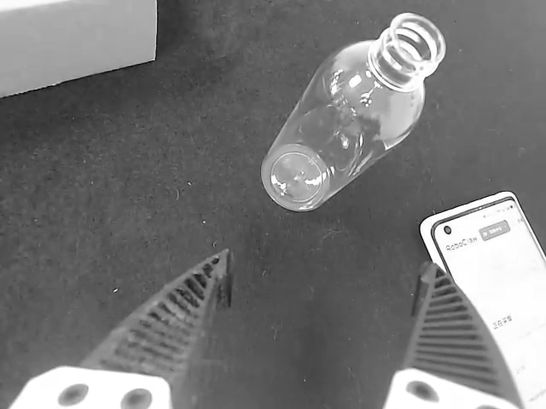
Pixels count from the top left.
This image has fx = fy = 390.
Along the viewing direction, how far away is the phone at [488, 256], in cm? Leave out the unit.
22.4
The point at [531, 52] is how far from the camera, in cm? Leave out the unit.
27.9
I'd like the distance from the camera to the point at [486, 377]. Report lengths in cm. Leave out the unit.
7.7
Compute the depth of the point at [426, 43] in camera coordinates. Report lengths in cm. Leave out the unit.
11.3
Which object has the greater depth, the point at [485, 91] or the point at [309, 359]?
point at [485, 91]
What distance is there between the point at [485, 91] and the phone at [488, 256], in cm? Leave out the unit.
11.1
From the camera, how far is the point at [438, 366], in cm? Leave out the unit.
8.0
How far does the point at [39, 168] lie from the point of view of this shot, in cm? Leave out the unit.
17.9
